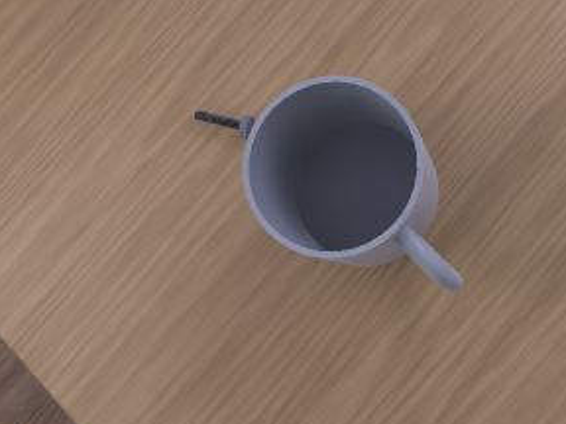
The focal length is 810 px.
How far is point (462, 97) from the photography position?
463mm

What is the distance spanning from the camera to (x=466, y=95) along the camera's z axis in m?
0.46

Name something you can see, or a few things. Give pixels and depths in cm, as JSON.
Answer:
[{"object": "bolt", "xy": [228, 122], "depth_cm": 48.8}, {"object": "mug", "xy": [344, 177], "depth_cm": 47.2}]

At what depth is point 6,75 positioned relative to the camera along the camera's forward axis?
0.54 m

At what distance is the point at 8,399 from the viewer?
4.939ft

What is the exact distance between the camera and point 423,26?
0.47 meters
